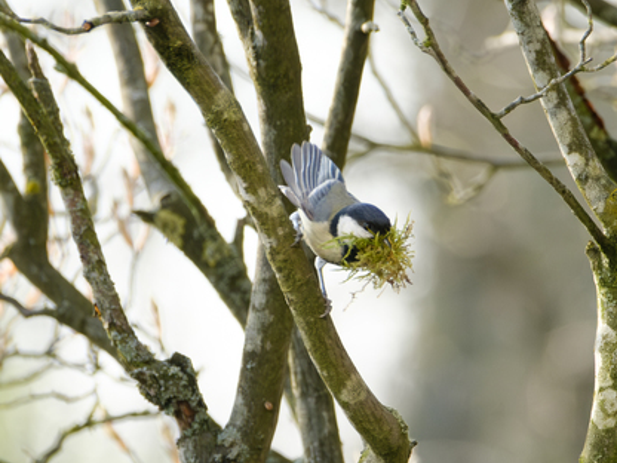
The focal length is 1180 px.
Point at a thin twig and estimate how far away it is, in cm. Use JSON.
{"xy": [89, 23], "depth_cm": 81.0}
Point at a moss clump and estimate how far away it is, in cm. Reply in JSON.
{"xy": [380, 257], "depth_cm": 93.8}
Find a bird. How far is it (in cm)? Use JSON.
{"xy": [327, 209], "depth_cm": 103.1}
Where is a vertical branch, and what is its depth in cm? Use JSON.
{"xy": [608, 431], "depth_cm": 86.2}
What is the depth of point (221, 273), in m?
1.28
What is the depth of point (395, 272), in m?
0.94
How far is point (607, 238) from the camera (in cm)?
88.1
